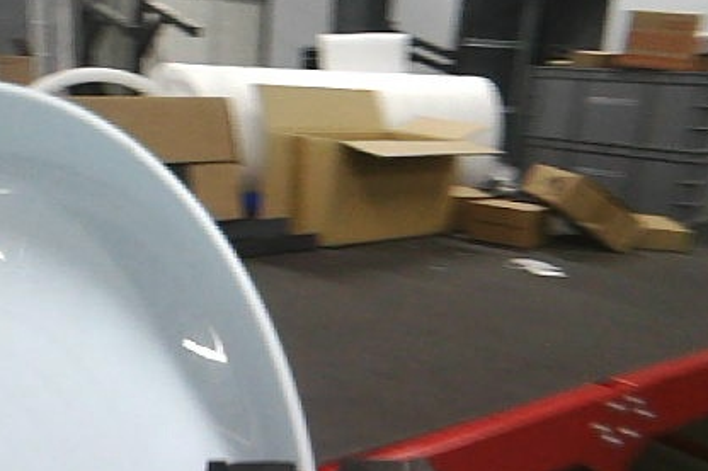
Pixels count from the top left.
width across the cardboard box seen at (562,189) (cm): 10.5
the cardboard box seen at (562,189) / the large white plate seen at (22,340) distance (cm): 195.4
